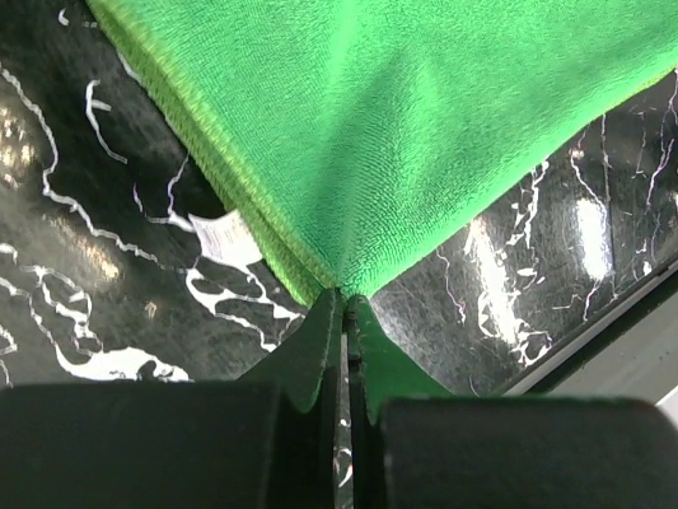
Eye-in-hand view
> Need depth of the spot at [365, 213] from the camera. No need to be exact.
The camera is 16 cm from the spot at [365, 213].
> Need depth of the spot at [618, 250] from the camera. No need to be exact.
The camera is 32 cm from the spot at [618, 250].
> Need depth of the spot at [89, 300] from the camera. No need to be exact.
The camera is 19 cm from the spot at [89, 300].
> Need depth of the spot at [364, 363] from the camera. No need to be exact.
The camera is 9 cm from the spot at [364, 363].
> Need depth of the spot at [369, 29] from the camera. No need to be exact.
The camera is 18 cm from the spot at [369, 29].
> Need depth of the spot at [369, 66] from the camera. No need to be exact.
The camera is 18 cm from the spot at [369, 66].
